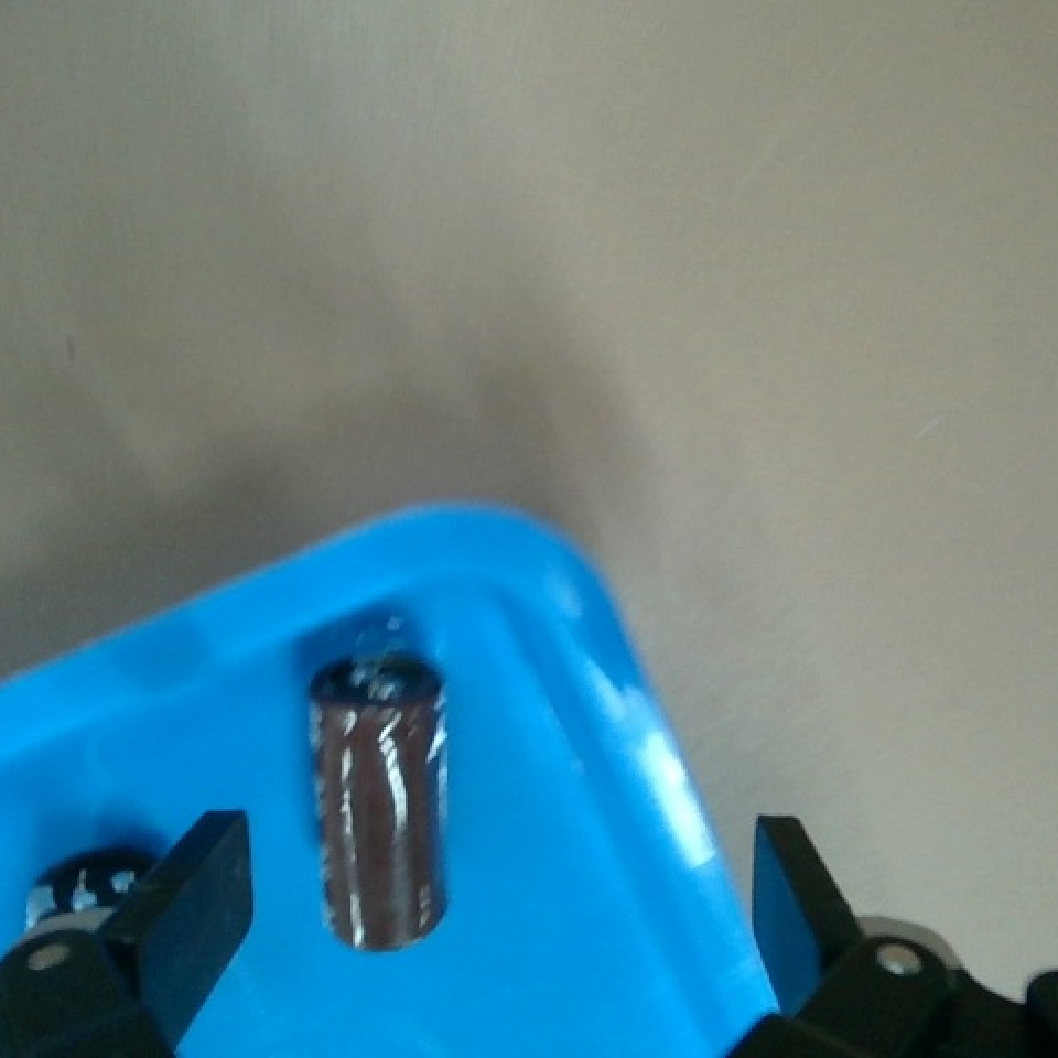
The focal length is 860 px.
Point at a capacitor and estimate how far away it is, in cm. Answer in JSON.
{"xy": [378, 803], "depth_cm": 17.0}
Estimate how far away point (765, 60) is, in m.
0.18
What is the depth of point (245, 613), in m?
0.16
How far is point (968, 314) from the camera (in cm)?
19.9
